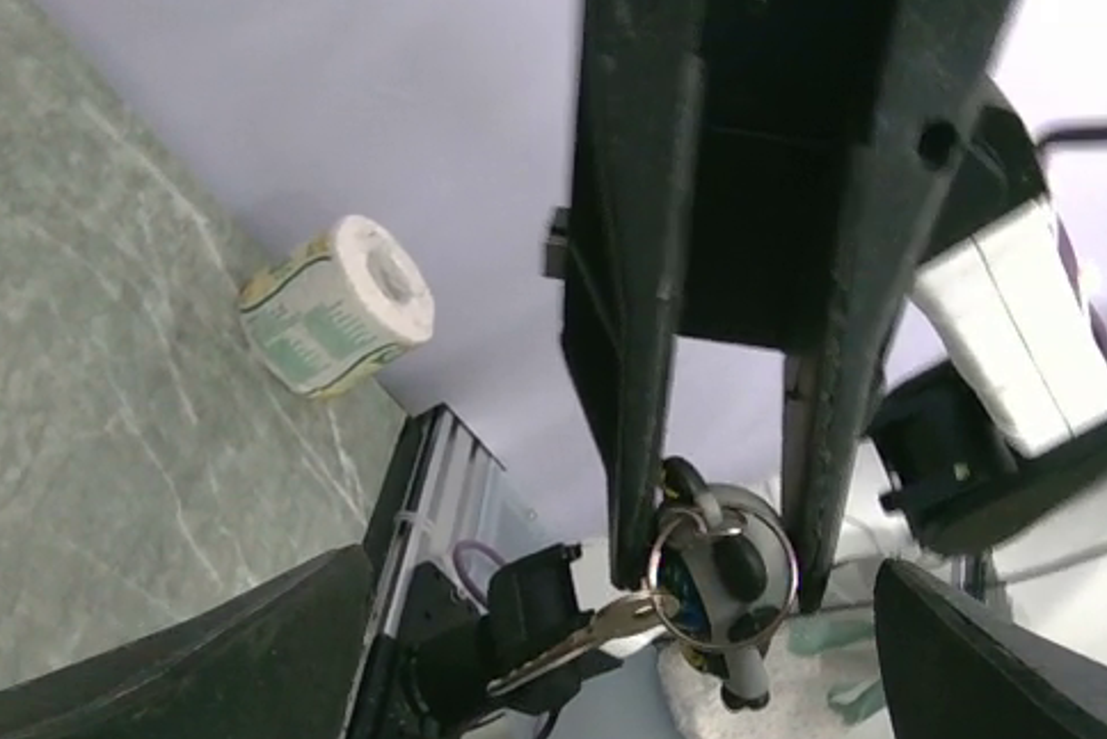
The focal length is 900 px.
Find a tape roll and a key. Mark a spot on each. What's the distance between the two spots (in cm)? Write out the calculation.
Tape roll: pixel (328, 314), depth ≈ 58.7 cm
Key: pixel (618, 623), depth ≈ 51.3 cm
Offset in the image plane ≈ 27.1 cm
Depth offset = 58.7 − 51.3 = 7.4 cm
Distance = √(offset in the image plane² + depth offset²) = √(27.1² + 7.4²) = 28.1 cm
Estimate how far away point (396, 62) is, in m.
0.636
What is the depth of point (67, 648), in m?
0.398
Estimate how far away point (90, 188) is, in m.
0.536
